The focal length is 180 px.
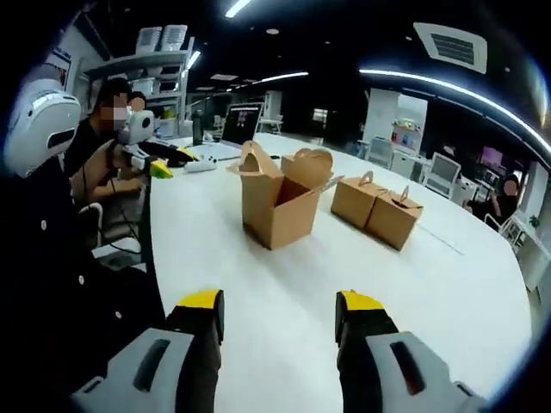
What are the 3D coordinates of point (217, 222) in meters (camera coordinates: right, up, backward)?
(-0.123, -0.030, -0.344)

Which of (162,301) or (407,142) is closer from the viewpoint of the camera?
(162,301)

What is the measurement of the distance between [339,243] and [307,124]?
5.43 metres

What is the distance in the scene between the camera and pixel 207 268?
239 mm

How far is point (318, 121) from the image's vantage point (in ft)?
16.08

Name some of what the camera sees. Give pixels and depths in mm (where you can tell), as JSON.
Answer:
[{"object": "opened paper box", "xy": [277, 200]}, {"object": "white desk", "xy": [284, 292], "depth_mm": 220}]

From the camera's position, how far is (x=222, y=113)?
16.931ft

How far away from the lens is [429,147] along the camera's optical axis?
10.015 ft

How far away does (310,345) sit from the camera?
0.15 m

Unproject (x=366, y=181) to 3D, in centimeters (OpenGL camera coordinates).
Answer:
(20.1, 5.8, -38.7)

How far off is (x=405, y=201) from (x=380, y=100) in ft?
17.36

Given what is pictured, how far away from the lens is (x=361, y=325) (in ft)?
0.22

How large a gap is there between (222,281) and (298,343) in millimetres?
128

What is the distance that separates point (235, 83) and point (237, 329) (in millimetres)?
6419

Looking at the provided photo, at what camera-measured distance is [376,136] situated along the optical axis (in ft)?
14.14

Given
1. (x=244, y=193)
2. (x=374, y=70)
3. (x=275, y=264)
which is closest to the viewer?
(x=275, y=264)

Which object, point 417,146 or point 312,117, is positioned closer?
point 417,146

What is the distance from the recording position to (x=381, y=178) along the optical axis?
755mm
